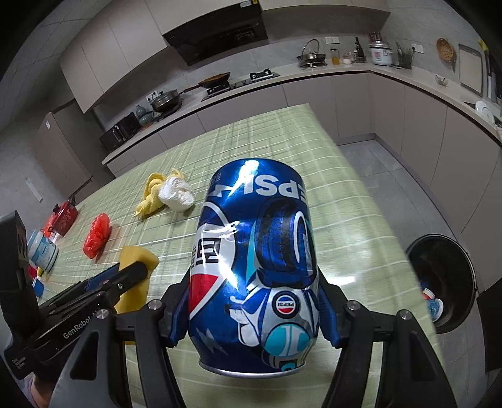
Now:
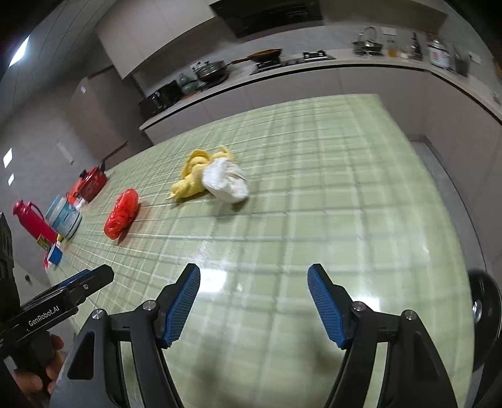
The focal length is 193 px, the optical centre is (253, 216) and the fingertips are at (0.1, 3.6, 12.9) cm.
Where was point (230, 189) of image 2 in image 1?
[180, 200]
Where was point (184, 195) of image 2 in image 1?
[147, 212]
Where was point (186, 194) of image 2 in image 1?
[148, 211]
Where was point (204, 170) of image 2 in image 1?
[159, 188]
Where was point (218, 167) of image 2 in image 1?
[169, 184]
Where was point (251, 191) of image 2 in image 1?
[196, 200]
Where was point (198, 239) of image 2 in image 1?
[159, 242]
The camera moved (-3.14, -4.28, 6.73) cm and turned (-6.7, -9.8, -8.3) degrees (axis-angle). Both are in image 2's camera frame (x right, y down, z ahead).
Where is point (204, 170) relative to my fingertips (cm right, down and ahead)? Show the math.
Same point in image 1: (159, 188)
Lens distortion: too large to triangulate
Depth by eye ≈ 28.6 cm
Right of the camera ≈ -7.6 cm
Down from the camera ≈ -7.1 cm
From the fingertips = (right, down, depth) - fingertips = (-7.6, -7.1, 28.6) - (0.1, 3.6, 12.9) = (-7.7, -10.7, 15.7) cm
Would the fingertips close on that exact spot? no
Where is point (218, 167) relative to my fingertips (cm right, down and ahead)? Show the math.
Same point in image 1: (169, 184)
Lens distortion: too large to triangulate
Depth by eye ≈ 24.2 cm
Right of the camera ≈ -4.5 cm
Down from the camera ≈ -6.3 cm
From the fingertips = (right, down, depth) - fingertips = (-4.5, -6.3, 24.2) - (0.1, 3.6, 12.9) = (-4.6, -9.9, 11.3) cm
Would the fingertips close on that exact spot? no
